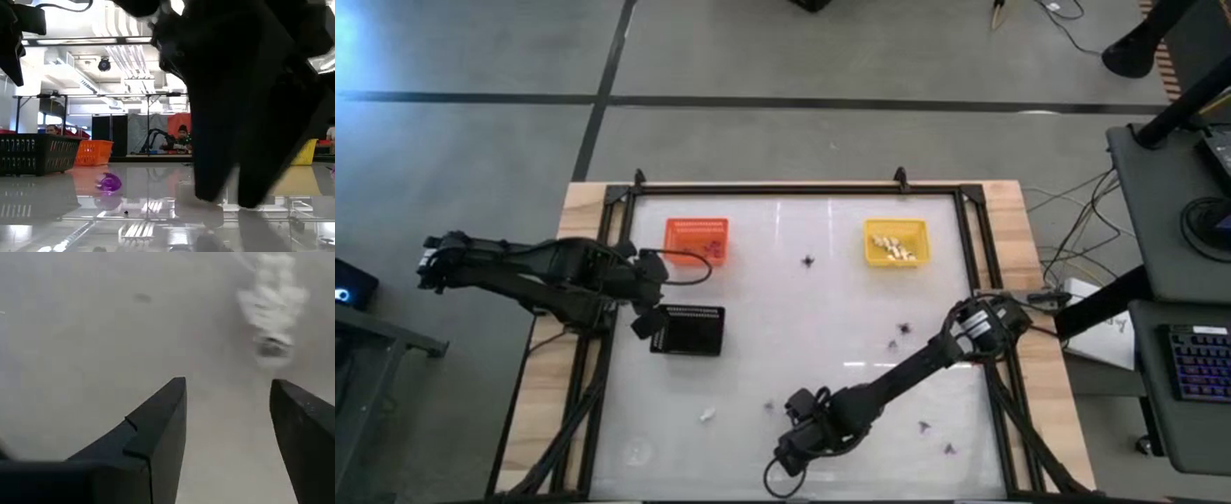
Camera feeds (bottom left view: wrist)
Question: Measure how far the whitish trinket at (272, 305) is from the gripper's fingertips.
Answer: 33 millimeters

